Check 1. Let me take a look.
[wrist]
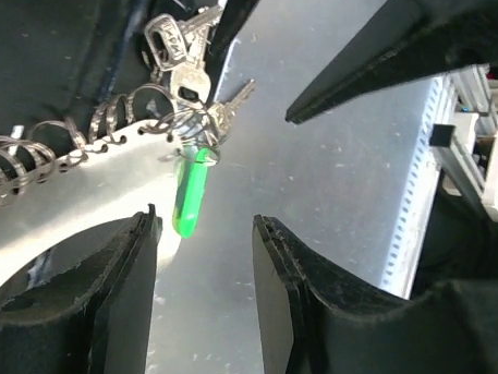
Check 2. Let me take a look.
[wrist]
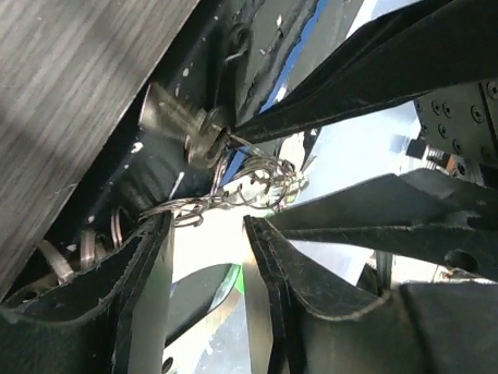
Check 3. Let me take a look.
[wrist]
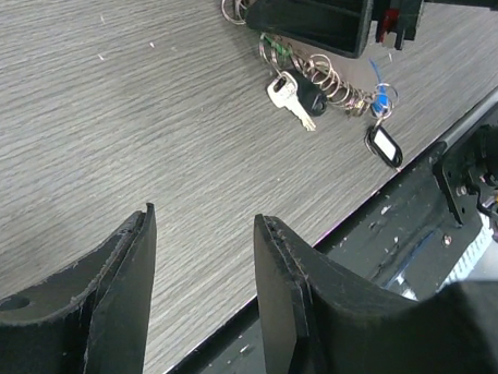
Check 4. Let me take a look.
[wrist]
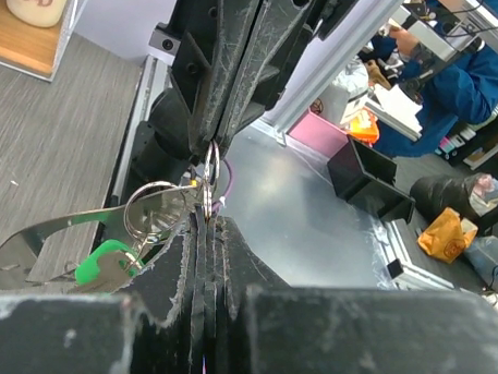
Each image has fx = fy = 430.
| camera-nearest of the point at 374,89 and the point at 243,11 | the point at 243,11 |
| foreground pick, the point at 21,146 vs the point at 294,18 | the point at 294,18 |
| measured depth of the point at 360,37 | 30 inches |
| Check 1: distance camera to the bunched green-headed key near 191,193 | 9 inches |
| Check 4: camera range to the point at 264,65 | 7 inches |
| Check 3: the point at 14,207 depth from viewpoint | 8 inches |
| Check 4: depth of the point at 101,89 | 24 inches |
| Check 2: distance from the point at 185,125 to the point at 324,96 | 2 inches |
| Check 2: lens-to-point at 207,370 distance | 9 inches |
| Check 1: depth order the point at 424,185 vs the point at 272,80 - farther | the point at 424,185 |
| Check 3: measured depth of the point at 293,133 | 13 inches |
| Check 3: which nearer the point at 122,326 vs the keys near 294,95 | the point at 122,326 |
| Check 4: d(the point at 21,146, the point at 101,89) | 7 inches |
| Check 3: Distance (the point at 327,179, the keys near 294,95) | 3 inches |
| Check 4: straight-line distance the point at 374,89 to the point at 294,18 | 53 inches |
